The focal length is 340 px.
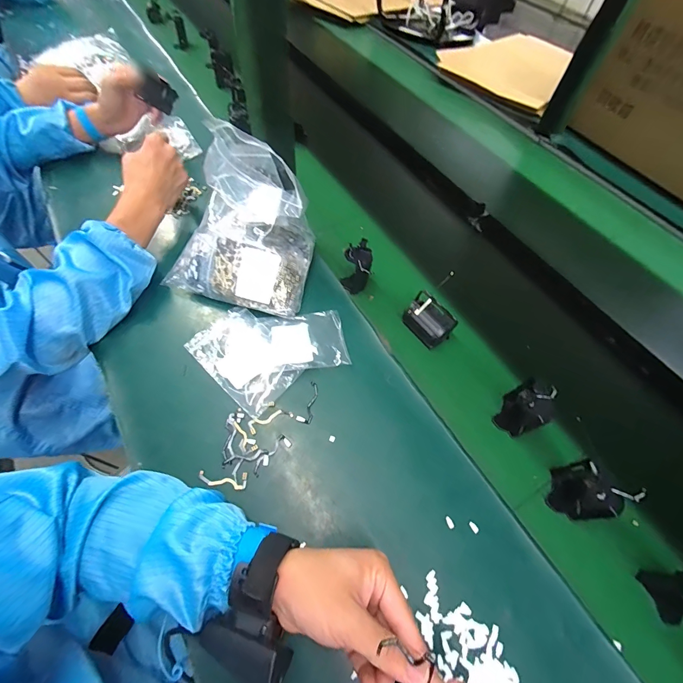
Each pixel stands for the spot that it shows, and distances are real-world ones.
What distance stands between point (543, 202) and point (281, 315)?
2.644 feet

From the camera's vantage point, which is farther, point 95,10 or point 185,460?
point 95,10

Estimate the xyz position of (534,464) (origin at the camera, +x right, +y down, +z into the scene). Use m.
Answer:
(0.238, 0.152, 0.418)

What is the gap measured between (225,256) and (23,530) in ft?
1.131

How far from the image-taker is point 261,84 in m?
0.385

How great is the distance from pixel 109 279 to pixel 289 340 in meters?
0.248

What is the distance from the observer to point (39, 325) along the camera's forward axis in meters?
0.403

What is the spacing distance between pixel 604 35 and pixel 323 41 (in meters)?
0.846

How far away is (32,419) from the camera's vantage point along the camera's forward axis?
0.603 meters

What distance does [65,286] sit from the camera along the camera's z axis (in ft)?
1.361

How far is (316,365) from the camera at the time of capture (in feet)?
1.440

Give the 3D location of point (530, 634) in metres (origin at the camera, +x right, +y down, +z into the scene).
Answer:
(0.181, 0.282, 0.326)

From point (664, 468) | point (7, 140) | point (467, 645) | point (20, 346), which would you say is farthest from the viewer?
point (7, 140)

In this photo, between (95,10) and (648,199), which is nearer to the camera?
(648,199)

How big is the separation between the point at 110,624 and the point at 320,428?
35.9 cm

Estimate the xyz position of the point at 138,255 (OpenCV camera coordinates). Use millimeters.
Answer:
(-276, -117, 463)

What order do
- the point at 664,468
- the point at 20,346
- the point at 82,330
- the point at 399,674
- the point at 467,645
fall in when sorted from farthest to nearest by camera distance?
the point at 664,468 > the point at 82,330 > the point at 20,346 > the point at 467,645 > the point at 399,674

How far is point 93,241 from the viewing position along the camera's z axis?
1.436 feet

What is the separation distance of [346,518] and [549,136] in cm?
92.0

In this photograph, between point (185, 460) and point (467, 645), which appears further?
point (185, 460)

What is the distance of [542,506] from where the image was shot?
39.1 cm

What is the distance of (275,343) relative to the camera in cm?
46.7

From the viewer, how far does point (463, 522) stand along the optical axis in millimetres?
370
